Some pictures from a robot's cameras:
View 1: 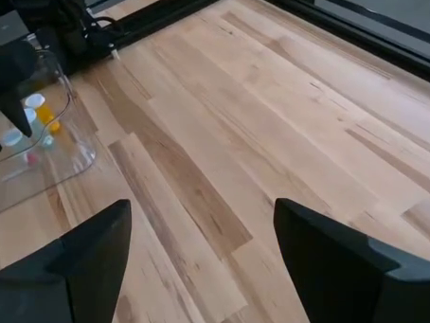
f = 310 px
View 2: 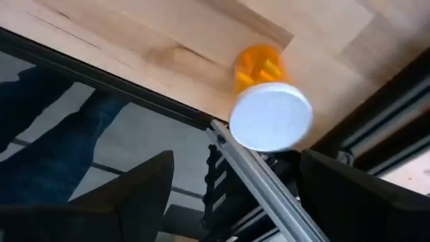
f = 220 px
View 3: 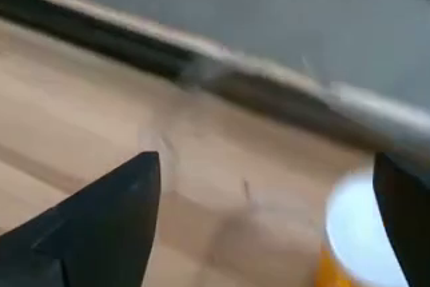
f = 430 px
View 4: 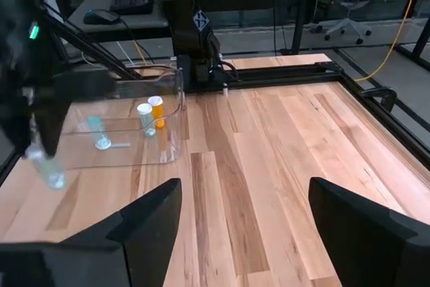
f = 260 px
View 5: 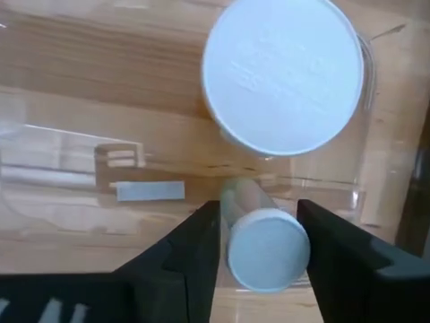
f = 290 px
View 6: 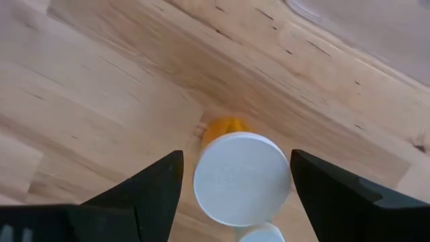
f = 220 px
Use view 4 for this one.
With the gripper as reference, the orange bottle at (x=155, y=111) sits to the left.
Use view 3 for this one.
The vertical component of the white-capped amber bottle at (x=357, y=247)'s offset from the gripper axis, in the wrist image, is six centimetres down.
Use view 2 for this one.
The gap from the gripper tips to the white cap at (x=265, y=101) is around three centimetres.
